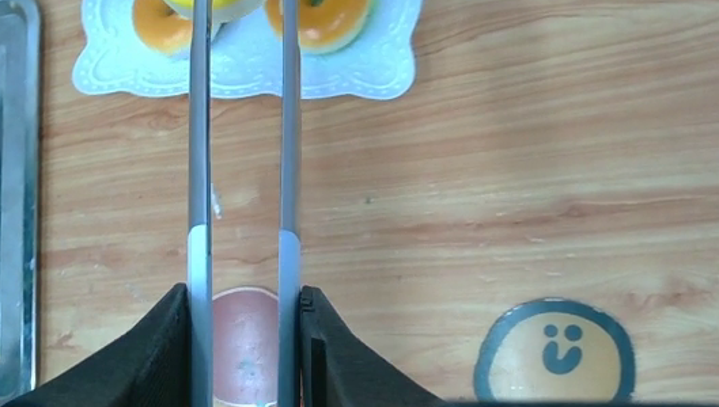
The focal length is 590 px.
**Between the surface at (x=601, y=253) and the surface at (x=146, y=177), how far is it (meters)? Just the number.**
0.305

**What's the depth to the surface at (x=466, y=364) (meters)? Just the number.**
0.367

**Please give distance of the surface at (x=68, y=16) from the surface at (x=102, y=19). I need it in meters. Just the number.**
0.050

